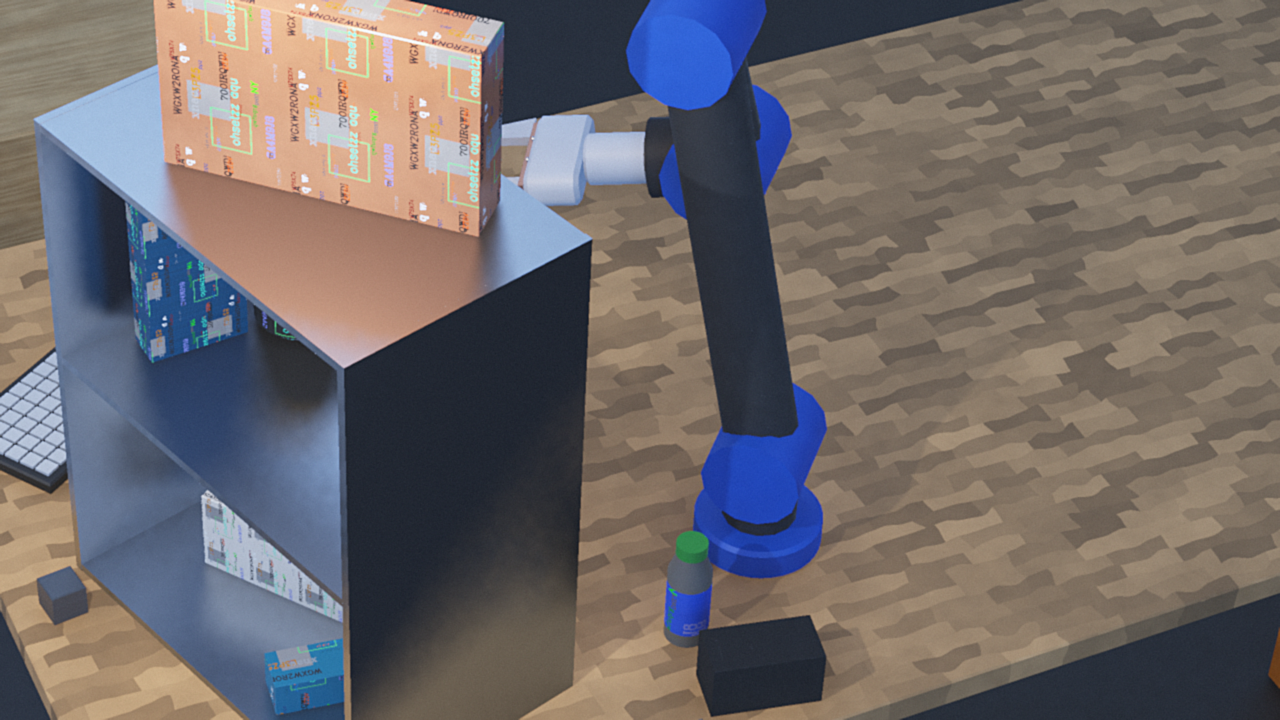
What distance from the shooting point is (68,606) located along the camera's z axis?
2.98 m

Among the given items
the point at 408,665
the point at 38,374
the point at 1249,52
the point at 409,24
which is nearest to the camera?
the point at 409,24

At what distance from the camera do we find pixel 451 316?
8.337 ft

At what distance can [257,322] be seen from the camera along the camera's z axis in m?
2.92

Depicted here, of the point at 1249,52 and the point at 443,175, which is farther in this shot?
the point at 1249,52

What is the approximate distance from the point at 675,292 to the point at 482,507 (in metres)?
0.75

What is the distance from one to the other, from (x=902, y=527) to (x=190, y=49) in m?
0.93

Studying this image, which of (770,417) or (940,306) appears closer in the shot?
(770,417)

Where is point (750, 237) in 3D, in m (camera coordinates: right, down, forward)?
(0.099, -0.110, 2.867)

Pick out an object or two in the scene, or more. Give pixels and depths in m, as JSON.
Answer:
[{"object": "box", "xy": [339, 102], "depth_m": 2.573}]

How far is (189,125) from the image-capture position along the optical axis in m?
2.64

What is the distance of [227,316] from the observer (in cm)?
288.6

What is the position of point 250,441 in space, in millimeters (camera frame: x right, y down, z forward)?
(-342, 71, 2797)

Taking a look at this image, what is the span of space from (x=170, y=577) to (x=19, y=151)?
5.445ft

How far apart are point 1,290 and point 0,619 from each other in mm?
862

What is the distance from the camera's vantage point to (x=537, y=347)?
264.4 centimetres

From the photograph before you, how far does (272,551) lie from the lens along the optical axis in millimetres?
2985

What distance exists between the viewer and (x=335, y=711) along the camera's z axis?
2.91 m
